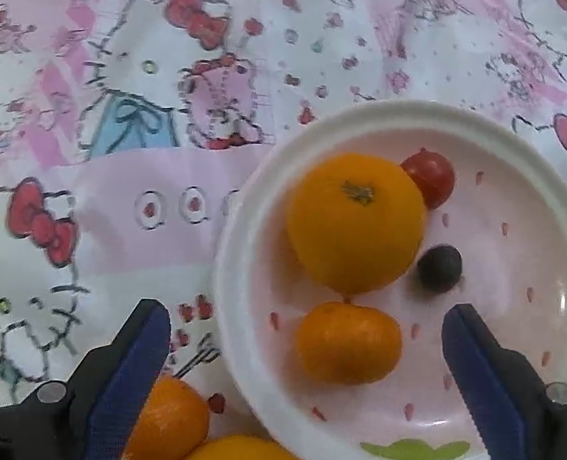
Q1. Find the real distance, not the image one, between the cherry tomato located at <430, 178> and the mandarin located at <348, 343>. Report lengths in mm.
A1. 94

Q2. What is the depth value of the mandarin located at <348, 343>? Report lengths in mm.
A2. 161

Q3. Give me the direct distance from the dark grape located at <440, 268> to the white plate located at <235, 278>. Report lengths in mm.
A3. 99

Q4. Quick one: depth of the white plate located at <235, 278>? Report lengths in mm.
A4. 185

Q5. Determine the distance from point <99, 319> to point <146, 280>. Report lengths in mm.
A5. 31

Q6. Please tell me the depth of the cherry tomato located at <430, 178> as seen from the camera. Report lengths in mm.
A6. 200

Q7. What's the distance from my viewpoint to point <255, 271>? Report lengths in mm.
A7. 192

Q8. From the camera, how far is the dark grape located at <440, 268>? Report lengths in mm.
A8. 195

